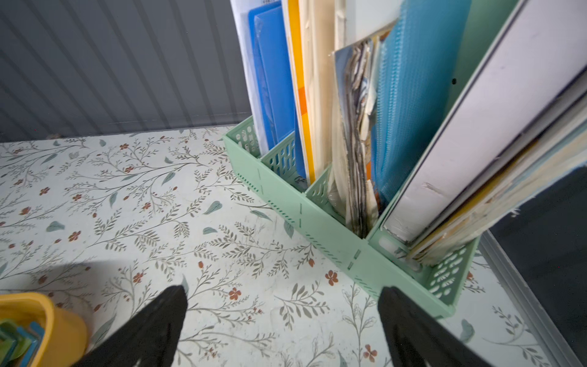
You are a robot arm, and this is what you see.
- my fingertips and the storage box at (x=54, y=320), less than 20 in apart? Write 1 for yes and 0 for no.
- 1
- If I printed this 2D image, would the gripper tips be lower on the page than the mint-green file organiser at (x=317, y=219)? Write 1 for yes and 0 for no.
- 1.
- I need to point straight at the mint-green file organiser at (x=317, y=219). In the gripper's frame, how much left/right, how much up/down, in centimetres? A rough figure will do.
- Right: 4 cm / down: 6 cm.
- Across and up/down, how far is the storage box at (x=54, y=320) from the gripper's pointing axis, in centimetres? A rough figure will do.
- Left: 24 cm / down: 13 cm.
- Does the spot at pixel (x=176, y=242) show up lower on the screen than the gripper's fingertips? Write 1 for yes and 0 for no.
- 0.
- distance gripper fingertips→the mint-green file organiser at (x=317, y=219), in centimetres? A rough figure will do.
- 16 cm.
